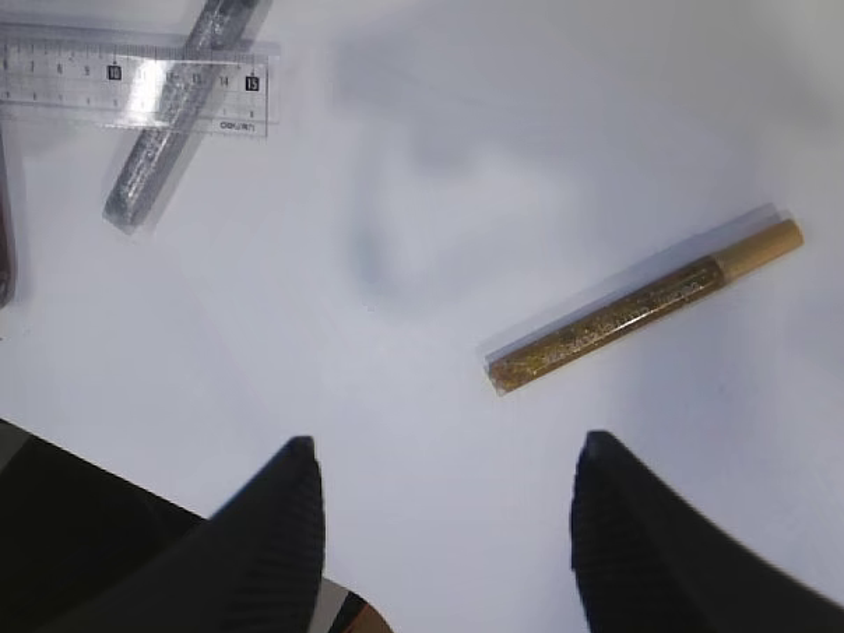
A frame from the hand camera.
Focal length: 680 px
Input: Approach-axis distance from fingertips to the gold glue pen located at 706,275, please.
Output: 14.2 cm
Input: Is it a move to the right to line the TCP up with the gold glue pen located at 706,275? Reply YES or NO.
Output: YES
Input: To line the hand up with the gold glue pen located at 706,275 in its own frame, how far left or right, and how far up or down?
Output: 10.3 cm right, then 2.4 cm down
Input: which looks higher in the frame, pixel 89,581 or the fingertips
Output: the fingertips
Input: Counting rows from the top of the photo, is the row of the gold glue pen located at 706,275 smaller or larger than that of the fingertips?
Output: smaller
